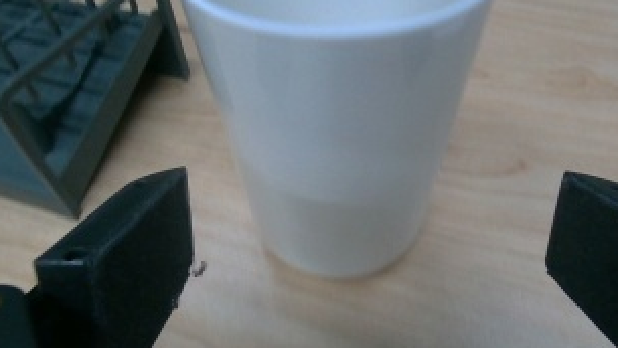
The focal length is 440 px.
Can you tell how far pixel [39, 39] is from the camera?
~19.4 centimeters.
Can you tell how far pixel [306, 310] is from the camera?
~14.9 centimeters.
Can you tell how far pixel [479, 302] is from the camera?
~14.7 centimeters.
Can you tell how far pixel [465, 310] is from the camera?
~14.6 centimeters.
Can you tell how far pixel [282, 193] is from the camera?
~11.9 centimeters.
